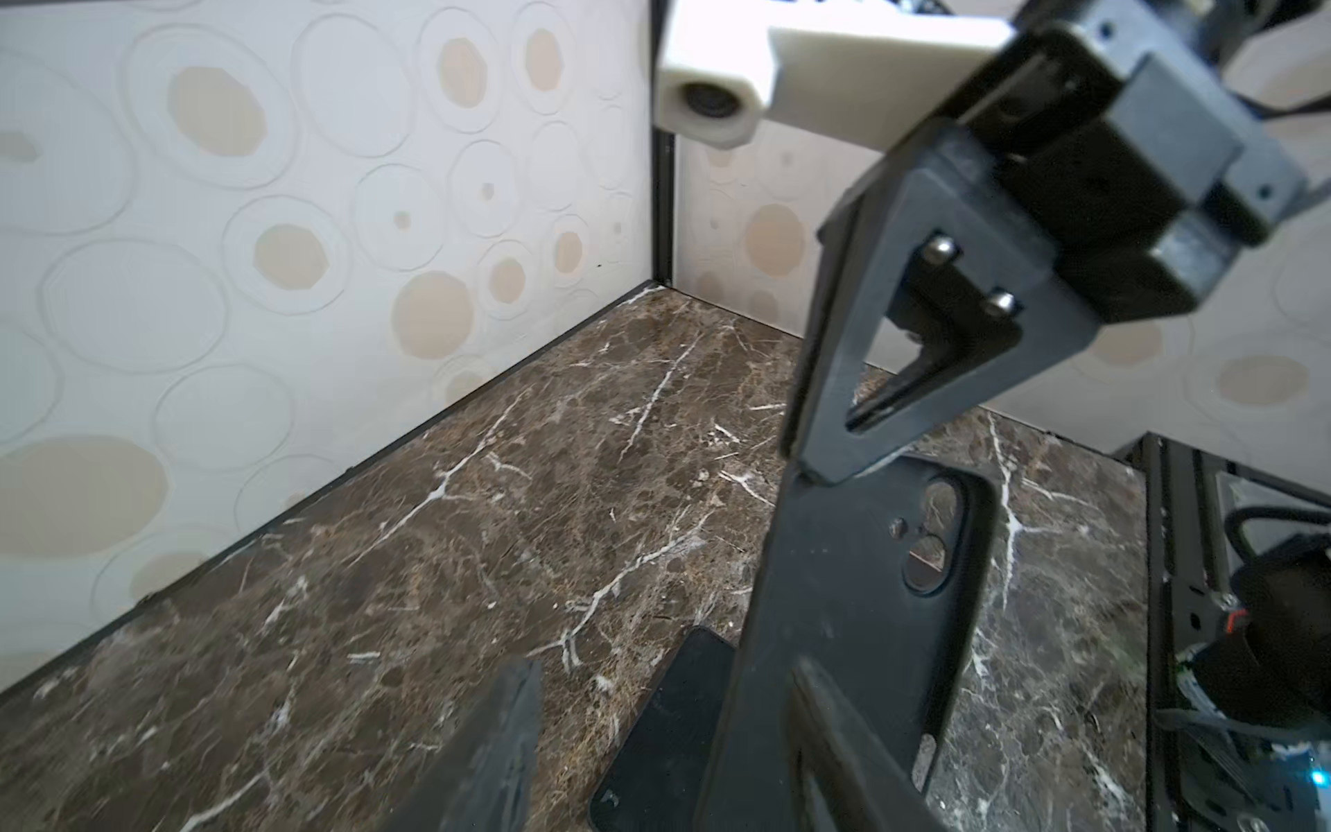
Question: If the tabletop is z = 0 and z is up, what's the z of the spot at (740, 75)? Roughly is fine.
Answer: 37cm

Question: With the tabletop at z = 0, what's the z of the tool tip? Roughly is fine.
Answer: 29cm

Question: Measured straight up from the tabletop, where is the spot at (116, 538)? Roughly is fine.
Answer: 5cm

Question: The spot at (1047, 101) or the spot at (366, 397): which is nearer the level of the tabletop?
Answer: the spot at (366, 397)

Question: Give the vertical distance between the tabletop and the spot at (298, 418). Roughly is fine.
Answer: 6cm

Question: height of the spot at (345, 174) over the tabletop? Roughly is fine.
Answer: 26cm

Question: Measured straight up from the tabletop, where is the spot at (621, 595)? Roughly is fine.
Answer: 0cm

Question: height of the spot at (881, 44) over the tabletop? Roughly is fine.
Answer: 38cm

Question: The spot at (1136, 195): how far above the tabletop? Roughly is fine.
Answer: 36cm

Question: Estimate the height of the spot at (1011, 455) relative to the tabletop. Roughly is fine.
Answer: 0cm

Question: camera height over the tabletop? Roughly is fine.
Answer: 40cm

